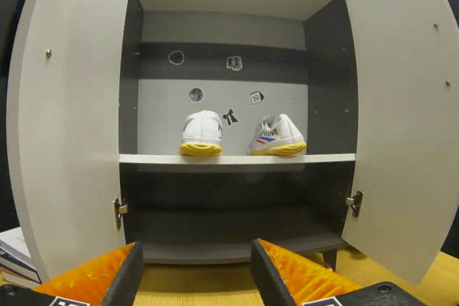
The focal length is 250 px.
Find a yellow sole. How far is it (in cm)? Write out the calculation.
Pixel: (191, 149)
Edge pixels: (179, 149), (221, 149)
Apparent size = 221 - 179 = 42 px
Physical size ≈ 6.4 cm
Distance from the camera = focal length * physical size / apparent size = 250 * 6.4 / 42 = 38.1 cm
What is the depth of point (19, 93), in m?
0.154
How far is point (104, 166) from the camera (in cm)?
34.8
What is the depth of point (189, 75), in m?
0.665
